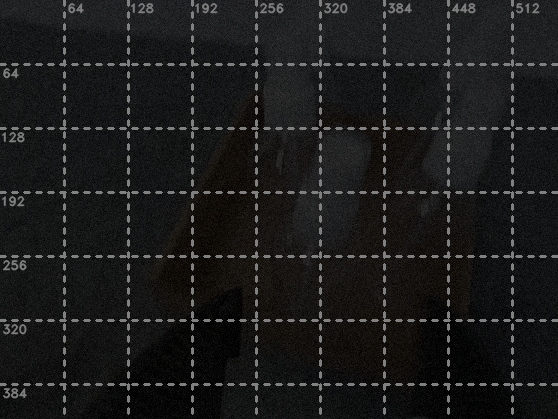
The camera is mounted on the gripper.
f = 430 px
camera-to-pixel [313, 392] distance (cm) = 27.2
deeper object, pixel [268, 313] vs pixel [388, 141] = pixel [388, 141]
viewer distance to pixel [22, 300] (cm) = 30.9
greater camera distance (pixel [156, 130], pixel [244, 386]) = pixel [156, 130]
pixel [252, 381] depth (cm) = 27.5
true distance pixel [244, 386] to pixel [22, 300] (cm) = 16.9
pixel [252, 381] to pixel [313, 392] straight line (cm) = 4.0
